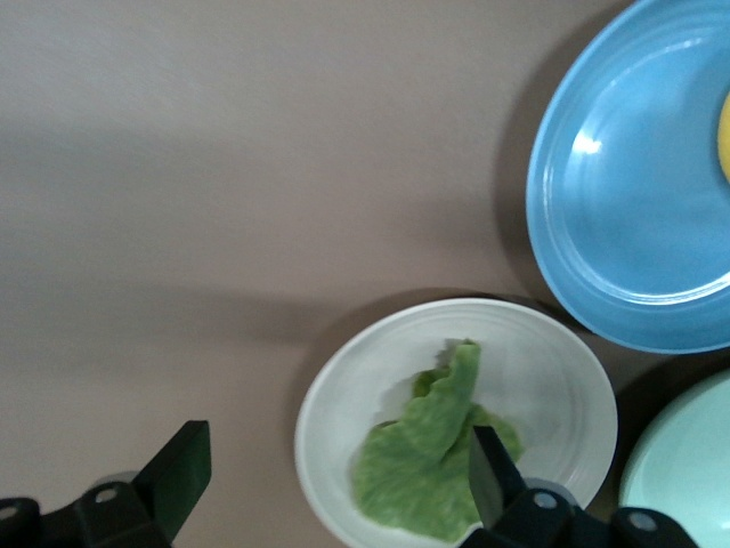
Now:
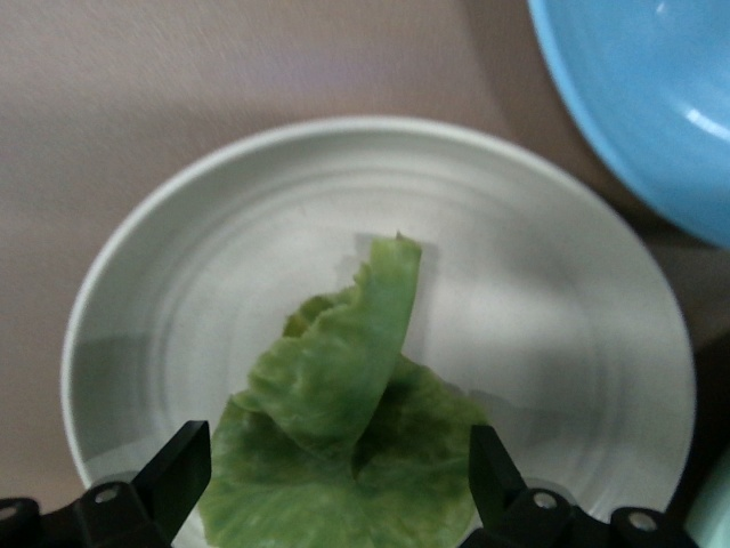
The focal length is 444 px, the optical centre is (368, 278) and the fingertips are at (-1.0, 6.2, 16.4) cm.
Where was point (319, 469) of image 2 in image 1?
[424, 464]
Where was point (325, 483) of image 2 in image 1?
[425, 472]
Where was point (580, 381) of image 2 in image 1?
[562, 407]
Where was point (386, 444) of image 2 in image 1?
[460, 448]
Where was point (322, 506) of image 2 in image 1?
[421, 487]
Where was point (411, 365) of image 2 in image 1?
[474, 405]
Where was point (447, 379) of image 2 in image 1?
[492, 408]
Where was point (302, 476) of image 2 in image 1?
[413, 469]
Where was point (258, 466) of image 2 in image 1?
[390, 465]
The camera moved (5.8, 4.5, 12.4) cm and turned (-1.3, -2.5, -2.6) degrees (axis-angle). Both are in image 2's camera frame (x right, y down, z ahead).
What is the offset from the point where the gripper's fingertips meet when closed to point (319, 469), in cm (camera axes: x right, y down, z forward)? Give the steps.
Same point in image 1: (424, 464)
Lens distortion: small
With the camera's turn undone = (424, 464) rotated by (1.3, 2.5, 2.6) degrees = (435, 456)
Shift in x = 435 - 319 = 116 px
Pixels from centre = 435 - 368 = 67 px
Depth = (focal length * move right - pixels from centre * move ahead) / shift = (444 * 5.8 - 67 * 12.4) / 116 = (2575.2 - 830.8) / 116 = 1744.4 / 116 = 15.0 cm
Right of the camera = (x - centre x) * depth / focal length = (319 - 368) * 15.0 / 444 = -1.7 cm
Down from the camera = (y - centre y) * depth / focal length = (469 - 278) * 15.0 / 444 = 6.5 cm
Offset = (right, down, depth) - fingertips = (-1.7, 6.5, 15.0) - (-1.0, 6.2, 16.4) = (-0.7, 0.3, -1.4) cm
Between the fingers? yes
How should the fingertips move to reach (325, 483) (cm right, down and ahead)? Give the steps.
Same point in image 1: (425, 472)
Lens distortion: small
With the camera's turn undone = (425, 472) rotated by (1.3, 2.5, 2.6) degrees = (436, 464)
Shift in x = 436 - 325 = 111 px
Pixels from centre = 436 - 368 = 68 px
Depth = (focal length * move right - pixels from centre * move ahead) / shift = (444 * 5.8 - 68 * 12.4) / 111 = (2575.2 - 843.2) / 111 = 1732 / 111 = 15.6 cm
Right of the camera = (x - centre x) * depth / focal length = (325 - 368) * 15.6 / 444 = -1.5 cm
Down from the camera = (y - centre y) * depth / focal length = (483 - 278) * 15.6 / 444 = 7.2 cm
Offset = (right, down, depth) - fingertips = (-1.5, 7.2, 15.6) - (-1.0, 6.2, 16.4) = (-0.5, 1.0, -0.8) cm
Between the fingers? yes
